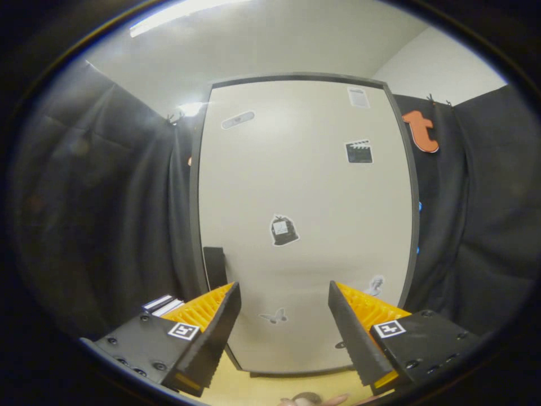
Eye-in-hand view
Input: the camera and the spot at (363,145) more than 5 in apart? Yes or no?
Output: Yes
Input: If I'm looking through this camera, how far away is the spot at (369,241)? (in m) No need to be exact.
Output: 0.25 m
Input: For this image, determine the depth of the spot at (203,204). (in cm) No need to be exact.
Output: 28 cm
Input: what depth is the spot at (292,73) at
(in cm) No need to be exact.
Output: 28 cm
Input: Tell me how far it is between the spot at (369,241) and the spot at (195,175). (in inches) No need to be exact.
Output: 12 in
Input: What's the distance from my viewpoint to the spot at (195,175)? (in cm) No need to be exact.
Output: 28 cm
